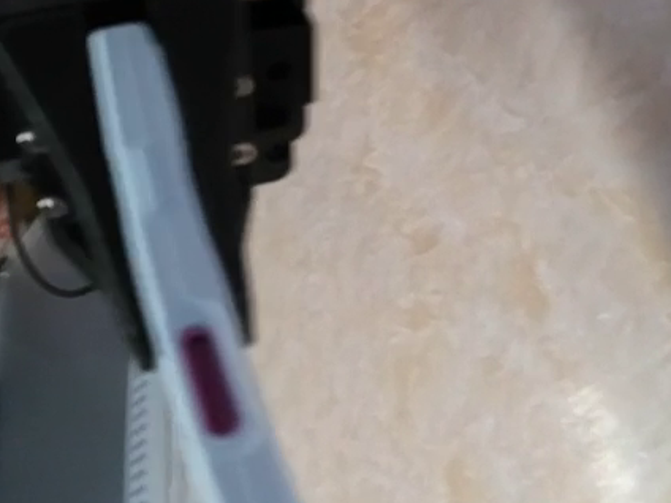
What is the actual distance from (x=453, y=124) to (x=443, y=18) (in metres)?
0.074

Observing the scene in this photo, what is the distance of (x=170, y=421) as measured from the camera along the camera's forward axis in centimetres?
48.4

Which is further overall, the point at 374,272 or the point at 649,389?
the point at 374,272

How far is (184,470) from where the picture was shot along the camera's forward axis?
1.479 ft

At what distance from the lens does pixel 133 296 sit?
0.485ft

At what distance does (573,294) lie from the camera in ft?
0.941

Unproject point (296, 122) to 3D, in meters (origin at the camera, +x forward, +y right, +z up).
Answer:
(0.223, -0.011, 0.036)

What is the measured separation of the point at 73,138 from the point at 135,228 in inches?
1.59

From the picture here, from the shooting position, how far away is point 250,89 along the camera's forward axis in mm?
212

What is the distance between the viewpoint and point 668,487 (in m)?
0.231

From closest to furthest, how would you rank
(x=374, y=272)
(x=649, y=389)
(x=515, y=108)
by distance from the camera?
(x=649, y=389) < (x=515, y=108) < (x=374, y=272)

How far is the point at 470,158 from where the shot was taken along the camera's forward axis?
1.176ft

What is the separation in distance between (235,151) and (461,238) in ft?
0.634

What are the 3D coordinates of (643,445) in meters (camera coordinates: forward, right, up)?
(0.243, 0.097, -0.062)

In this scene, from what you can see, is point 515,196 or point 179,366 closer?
point 179,366

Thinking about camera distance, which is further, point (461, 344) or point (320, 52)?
point (320, 52)

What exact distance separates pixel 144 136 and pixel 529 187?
0.700 feet

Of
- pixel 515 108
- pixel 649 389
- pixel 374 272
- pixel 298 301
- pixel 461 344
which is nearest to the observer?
pixel 649 389

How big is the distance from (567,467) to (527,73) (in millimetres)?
175

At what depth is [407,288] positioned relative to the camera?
0.361 metres

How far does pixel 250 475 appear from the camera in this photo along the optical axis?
0.342 feet

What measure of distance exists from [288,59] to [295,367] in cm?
22.5

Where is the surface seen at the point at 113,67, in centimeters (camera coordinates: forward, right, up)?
(15.8, -4.5, 3.7)
